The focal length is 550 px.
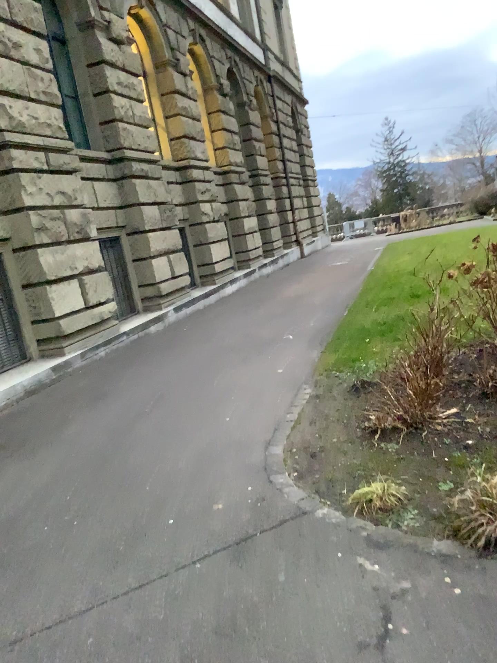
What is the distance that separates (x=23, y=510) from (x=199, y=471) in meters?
1.15

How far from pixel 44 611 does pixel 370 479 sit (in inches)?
71.2

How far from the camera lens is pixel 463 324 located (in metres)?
4.25

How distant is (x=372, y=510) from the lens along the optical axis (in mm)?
2844

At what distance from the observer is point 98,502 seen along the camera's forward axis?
3508 mm

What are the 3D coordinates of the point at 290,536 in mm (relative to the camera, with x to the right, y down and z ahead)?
(212, 1052, 2738)

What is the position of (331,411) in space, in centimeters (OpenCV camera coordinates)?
(67, 70, 441)

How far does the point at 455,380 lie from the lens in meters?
3.88

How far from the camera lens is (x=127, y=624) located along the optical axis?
2.31 metres

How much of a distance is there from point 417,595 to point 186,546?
117 cm

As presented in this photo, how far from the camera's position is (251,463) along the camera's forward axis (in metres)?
3.72

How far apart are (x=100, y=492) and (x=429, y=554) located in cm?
216

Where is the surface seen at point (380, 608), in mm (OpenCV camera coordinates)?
(517, 1102, 2137)

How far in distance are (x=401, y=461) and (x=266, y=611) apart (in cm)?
141

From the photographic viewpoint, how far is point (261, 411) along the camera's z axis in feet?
15.6

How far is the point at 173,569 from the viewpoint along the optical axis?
2.63m

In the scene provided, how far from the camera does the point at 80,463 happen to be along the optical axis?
4.20 m
